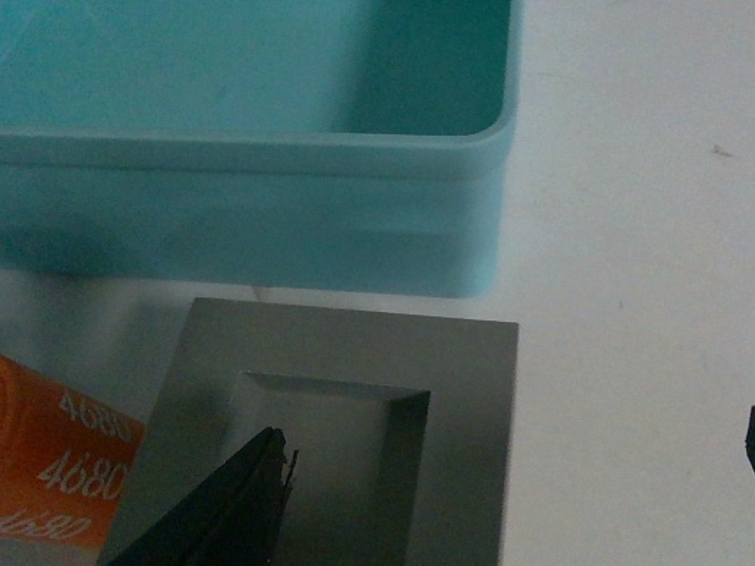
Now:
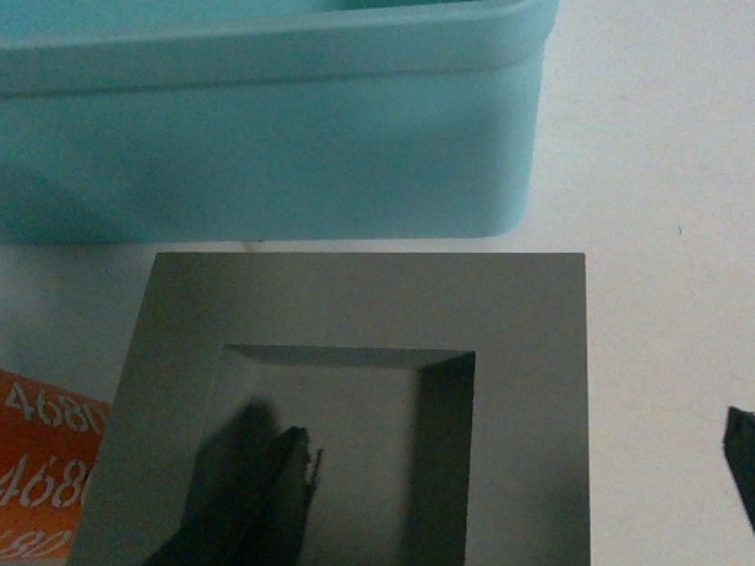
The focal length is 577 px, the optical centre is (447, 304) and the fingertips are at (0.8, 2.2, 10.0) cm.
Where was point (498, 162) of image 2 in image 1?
[467, 243]
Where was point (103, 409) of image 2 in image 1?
[127, 420]
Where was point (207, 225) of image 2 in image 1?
[221, 269]
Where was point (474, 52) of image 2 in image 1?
[448, 169]
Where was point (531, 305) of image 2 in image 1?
[472, 359]
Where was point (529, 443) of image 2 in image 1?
[464, 463]
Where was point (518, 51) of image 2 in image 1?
[482, 169]
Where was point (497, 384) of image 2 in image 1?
[445, 417]
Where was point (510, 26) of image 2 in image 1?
[474, 154]
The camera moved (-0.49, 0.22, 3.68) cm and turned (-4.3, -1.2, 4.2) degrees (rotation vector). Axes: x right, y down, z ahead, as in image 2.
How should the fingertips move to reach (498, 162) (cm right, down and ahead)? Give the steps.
Same point in image 1: (467, 243)
Lens distortion: small
With the camera's turn undone = (467, 243) rotated by (4.3, 1.2, -4.2) degrees = (473, 197)
Disparity in y = 197 - 162 = 35 px
Pixels from centre = 197 - 304 = -107 px
Depth = (focal length * move down - pixels from centre * move ahead) / disparity = (577 * 0.22 - (-107) * 3.68) / 35 = (126.94 - (-393.76)) / 35 = 520.7 / 35 = 14.9 cm
Right of the camera = (x - centre x) * depth / focal length = (498 - 447) * 14.9 / 577 = 1.3 cm
Down from the camera = (y - centre y) * depth / focal length = (162 - 304) * 14.9 / 577 = -3.7 cm
From the fingertips = (right, down, depth) - fingertips = (1.3, -3.7, 14.9) - (0.8, 2.2, 10.0) = (0.5, -5.9, 4.9) cm
If I closed now, would that point be between the fingertips? no
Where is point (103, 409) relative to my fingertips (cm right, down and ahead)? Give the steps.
Same point in image 1: (127, 420)
Lens distortion: small
With the camera's turn undone = (127, 420) rotated by (4.3, 1.2, -4.2) degrees = (154, 397)
Disparity in x = 154 - 103 = 51 px
Pixels from centre = 154 - 447 = -293 px
Depth = (focal length * move right - pixels from centre * move ahead) / disparity = (577 * (-0.49) - (-293) * 3.68) / 51 = (-282.73 - (-1078.24)) / 51 = 795.51 / 51 = 15.6 cm
Right of the camera = (x - centre x) * depth / focal length = (103 - 447) * 15.6 / 577 = -9.3 cm
Down from the camera = (y - centre y) * depth / focal length = (409 - 304) * 15.6 / 577 = 2.8 cm
From the fingertips = (right, down, depth) - fingertips = (-9.3, 2.8, 15.6) - (0.8, 2.2, 10.0) = (-10.1, 0.6, 5.6) cm
If I closed now, would that point be between the fingertips? no
